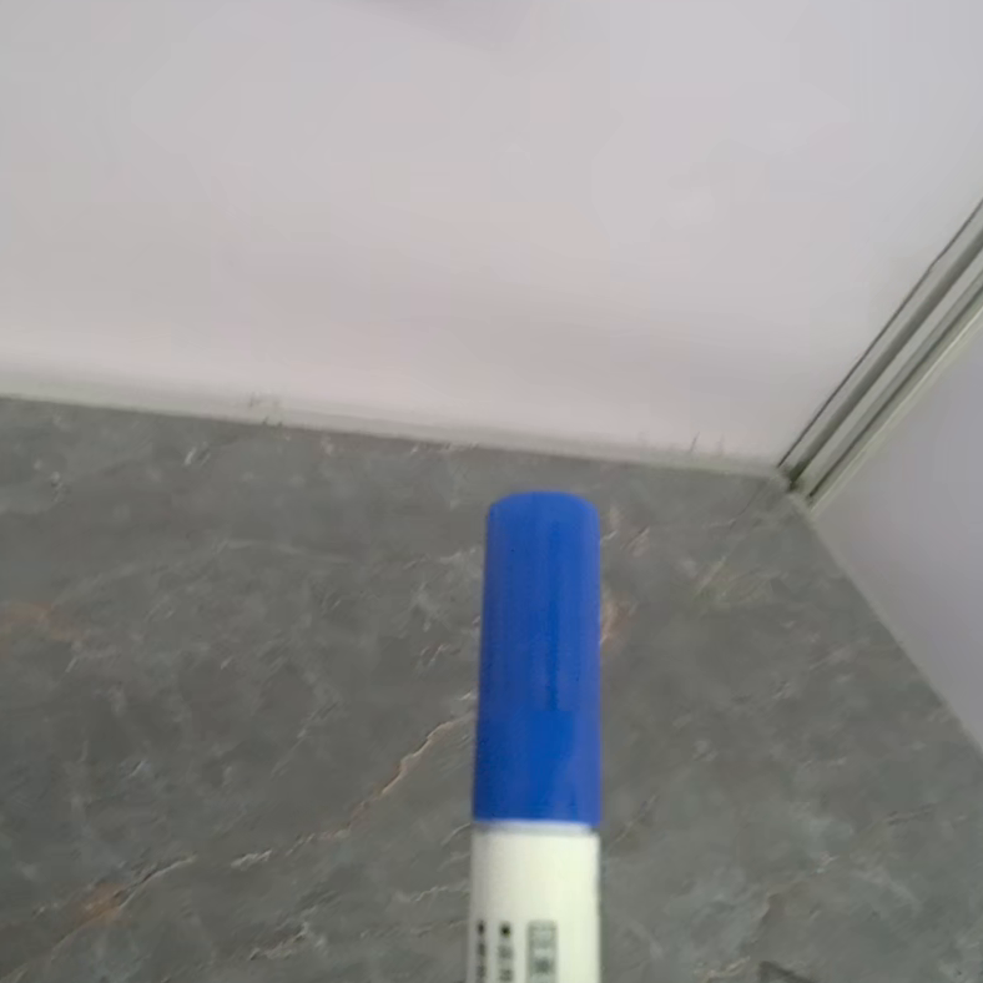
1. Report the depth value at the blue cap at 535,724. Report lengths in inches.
Its depth is about 3.5 in.
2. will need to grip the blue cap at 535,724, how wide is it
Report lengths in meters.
0.013 m, roughly.
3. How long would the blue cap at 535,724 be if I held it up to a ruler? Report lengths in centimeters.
I'd guess 3.4 cm.
